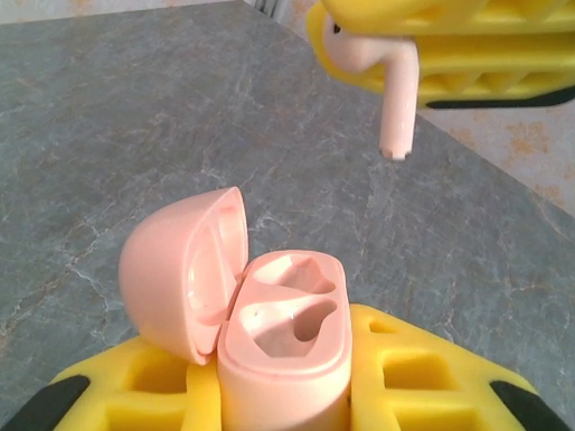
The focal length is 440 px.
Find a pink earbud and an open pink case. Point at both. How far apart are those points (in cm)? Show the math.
Pink earbud: pixel (394, 90), depth ~ 8.2 cm
Open pink case: pixel (285, 339), depth ~ 7.3 cm
Gap in the image plane ~ 4.7 cm
Depth gap = 8.2 - 7.3 = 0.9 cm
Total distance = sqrt(gap in the image plane**2 + depth gap**2) = sqrt(4.7**2 + 0.9**2) = 4.8 cm
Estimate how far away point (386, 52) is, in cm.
7.8
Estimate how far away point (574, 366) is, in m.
0.366
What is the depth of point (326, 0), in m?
0.074
